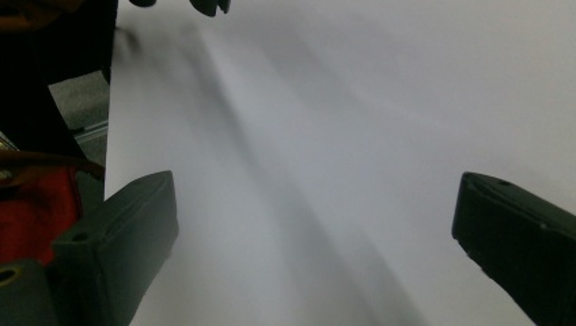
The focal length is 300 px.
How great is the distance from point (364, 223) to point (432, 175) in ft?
0.164

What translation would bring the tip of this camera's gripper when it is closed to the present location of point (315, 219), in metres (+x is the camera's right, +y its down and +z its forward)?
(0.007, 0.024, 0.046)

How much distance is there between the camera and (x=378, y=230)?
0.494ft

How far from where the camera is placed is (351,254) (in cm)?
14.5

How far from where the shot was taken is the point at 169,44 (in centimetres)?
29.8

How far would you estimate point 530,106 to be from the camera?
19.0cm

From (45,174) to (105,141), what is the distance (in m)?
1.109

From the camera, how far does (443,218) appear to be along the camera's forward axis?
0.493 feet

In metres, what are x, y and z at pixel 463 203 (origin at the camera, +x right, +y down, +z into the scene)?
(0.051, 0.012, 0.085)

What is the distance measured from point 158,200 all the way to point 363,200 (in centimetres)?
11.3

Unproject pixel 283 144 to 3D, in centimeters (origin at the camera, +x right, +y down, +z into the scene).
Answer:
(-0.3, -1.1, 19.4)

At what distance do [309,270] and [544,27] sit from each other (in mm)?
275

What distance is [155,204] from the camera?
0.079 m

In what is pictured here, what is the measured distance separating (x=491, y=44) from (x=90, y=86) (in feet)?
6.021

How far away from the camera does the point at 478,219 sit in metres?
0.080

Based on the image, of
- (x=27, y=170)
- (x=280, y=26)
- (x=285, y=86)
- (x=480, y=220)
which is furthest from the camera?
(x=27, y=170)

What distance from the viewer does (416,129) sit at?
18.9 cm

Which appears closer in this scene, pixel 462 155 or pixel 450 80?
pixel 462 155

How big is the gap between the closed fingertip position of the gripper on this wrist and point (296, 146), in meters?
0.082

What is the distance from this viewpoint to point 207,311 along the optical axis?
136mm

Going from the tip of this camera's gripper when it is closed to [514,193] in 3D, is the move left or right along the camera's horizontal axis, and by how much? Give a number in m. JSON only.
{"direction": "right", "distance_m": 0.049}

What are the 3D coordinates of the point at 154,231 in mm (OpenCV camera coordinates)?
(-35, 18, 78)

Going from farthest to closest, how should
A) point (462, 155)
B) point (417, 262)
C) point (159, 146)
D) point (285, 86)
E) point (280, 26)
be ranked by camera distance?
1. point (280, 26)
2. point (285, 86)
3. point (159, 146)
4. point (462, 155)
5. point (417, 262)

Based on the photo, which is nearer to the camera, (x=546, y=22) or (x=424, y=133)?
(x=424, y=133)

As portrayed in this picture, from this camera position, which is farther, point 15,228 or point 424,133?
point 15,228

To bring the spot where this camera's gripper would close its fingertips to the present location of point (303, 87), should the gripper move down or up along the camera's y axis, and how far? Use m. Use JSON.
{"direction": "up", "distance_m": 0.064}

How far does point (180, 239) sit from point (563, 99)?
0.253 metres
